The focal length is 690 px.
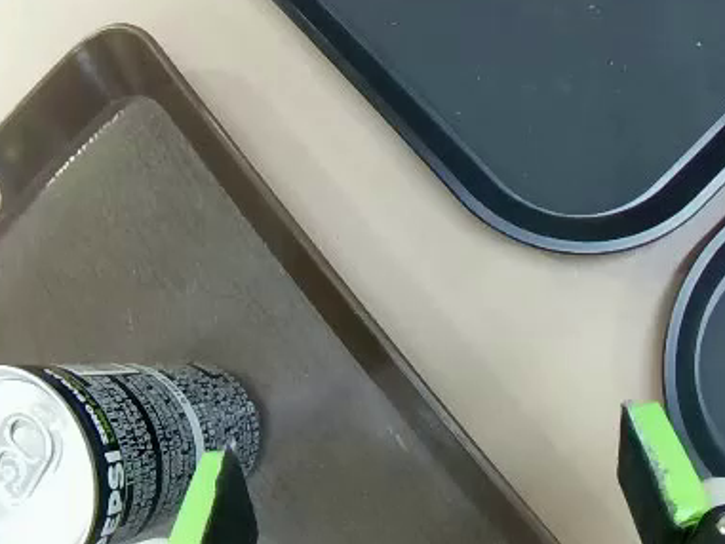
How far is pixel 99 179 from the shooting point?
0.905 ft

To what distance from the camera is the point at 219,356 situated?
25.9 cm

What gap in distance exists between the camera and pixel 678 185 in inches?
8.92

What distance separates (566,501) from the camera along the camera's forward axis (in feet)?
0.76

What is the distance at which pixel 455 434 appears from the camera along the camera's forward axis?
235mm

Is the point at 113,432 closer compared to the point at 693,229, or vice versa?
the point at 113,432

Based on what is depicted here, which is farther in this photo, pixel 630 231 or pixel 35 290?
pixel 35 290

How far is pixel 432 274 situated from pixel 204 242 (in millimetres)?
89

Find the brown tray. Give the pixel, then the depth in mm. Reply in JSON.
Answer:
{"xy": [120, 238], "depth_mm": 272}

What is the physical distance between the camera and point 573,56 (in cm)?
23.7

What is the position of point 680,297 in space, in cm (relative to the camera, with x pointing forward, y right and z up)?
(22.3, 11.1, -1.0)

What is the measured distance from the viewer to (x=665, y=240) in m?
0.23

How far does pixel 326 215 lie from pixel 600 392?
11.9 cm

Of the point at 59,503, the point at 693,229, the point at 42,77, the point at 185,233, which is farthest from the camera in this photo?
the point at 42,77

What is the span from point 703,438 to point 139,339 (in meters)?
0.22

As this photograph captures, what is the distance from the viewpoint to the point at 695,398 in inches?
8.71

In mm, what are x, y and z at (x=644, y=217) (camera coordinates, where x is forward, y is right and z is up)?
(228, 99, 18)

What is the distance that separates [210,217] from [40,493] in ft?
0.47
